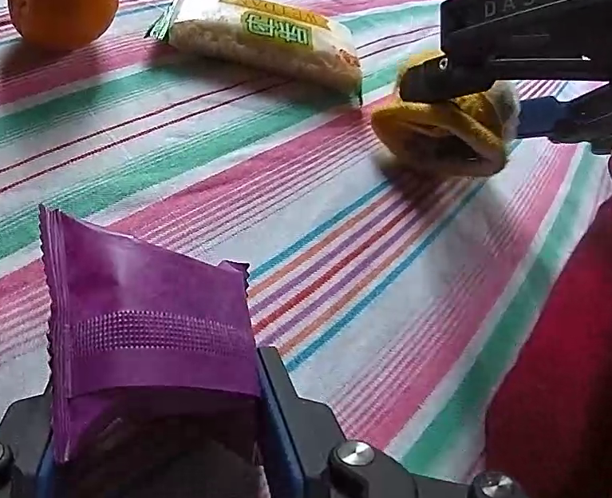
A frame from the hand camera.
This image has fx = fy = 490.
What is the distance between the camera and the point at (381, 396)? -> 15.7 centimetres
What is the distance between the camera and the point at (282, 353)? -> 15.0 centimetres
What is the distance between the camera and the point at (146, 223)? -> 15.6 centimetres
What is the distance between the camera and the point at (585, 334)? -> 17.6 centimetres
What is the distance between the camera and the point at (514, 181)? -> 27.3 centimetres
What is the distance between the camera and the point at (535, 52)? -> 14.2 centimetres
